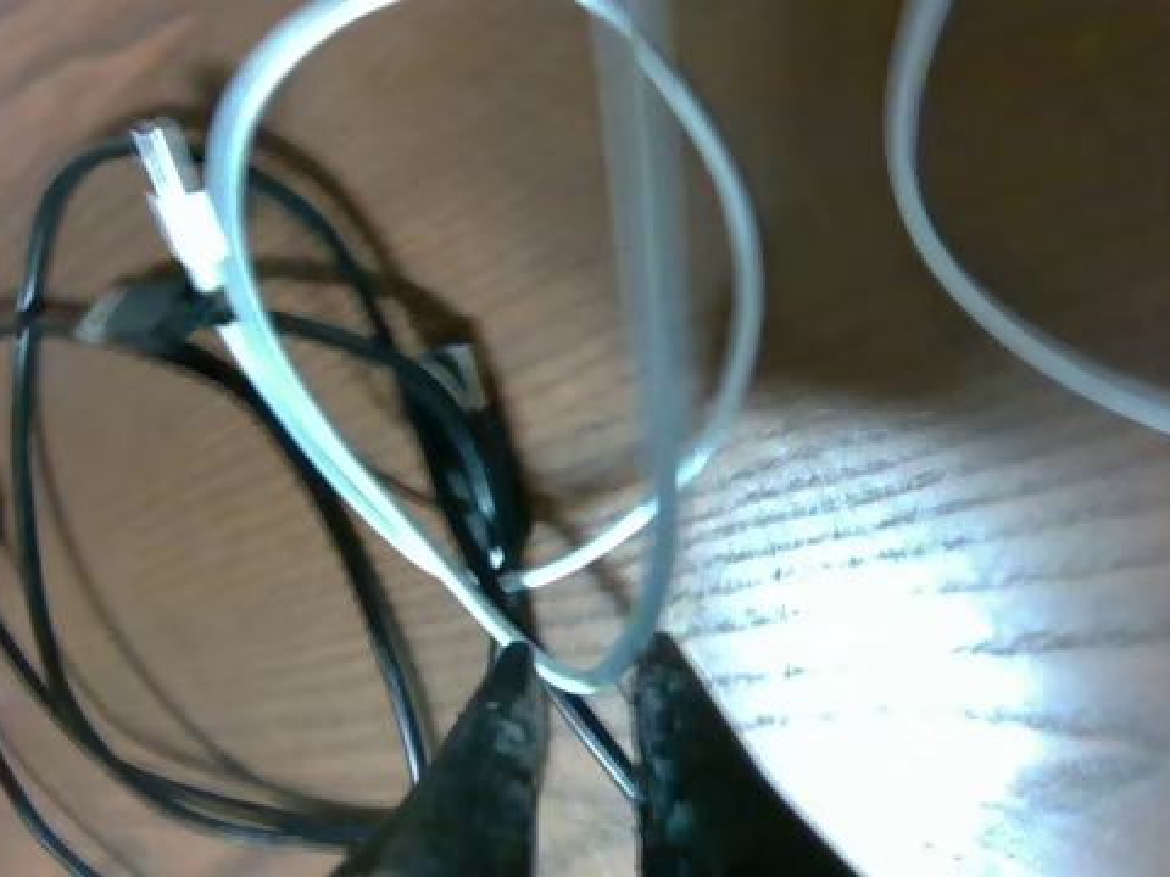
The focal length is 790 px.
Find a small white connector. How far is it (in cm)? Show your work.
Position in the image: (181, 205)
Edge pixels: (149, 125), (215, 290)
Apparent span = sqrt((215 - 149)^2 + (290 - 125)^2) = 178 px
Actual span ≈ 3.4 cm
Distance from the camera = focal length * actual span / apparent span = 790 * 3.4 / 178 = 15.1 cm
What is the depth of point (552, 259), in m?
0.137
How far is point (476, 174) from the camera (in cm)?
13.8
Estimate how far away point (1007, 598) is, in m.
0.122
